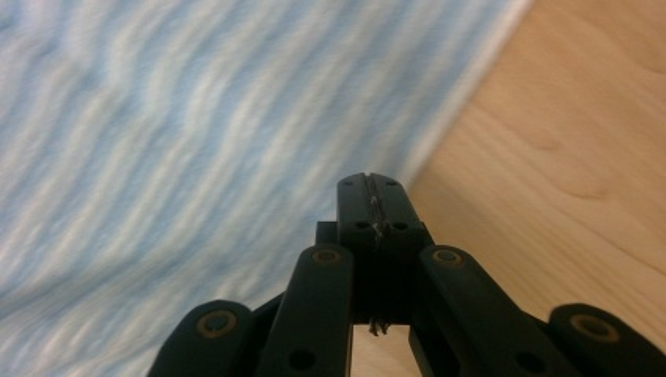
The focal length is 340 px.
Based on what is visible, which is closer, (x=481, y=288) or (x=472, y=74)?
(x=481, y=288)

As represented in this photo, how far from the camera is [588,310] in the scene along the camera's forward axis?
2.41 inches

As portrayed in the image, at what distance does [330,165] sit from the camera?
154 mm

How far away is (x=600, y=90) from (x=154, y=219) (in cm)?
21.1

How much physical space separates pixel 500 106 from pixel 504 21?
3.7 centimetres

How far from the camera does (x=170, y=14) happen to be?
144 mm

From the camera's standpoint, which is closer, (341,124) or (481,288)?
(481,288)

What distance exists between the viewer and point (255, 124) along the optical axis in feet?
0.49

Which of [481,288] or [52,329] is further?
[52,329]

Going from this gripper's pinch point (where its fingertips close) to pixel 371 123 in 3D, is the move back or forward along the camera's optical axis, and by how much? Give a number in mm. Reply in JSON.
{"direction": "forward", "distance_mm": 40}

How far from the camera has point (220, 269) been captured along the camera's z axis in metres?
0.16

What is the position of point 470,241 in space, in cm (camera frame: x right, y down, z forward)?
(6.5, 2.4, 16.0)

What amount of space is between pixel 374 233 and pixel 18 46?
17.0 cm

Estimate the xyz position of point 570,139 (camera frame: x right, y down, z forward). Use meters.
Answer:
(0.111, -0.023, 0.156)

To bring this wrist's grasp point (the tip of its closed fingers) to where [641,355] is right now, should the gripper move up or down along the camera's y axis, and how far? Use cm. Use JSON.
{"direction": "down", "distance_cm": 1.7}

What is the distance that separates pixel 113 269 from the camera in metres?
0.15

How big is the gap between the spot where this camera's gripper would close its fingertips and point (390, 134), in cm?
5.5

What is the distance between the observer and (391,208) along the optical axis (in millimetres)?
90

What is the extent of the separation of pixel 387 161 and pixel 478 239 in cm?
5.7

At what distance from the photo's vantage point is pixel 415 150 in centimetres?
15.4

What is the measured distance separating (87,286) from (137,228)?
36 mm

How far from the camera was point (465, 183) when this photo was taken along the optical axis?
0.16 metres

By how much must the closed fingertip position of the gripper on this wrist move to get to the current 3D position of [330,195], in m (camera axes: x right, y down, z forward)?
(-0.009, -0.005, 0.043)

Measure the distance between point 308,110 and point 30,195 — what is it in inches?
5.05

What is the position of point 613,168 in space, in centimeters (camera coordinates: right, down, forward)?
(13.2, -1.0, 15.8)
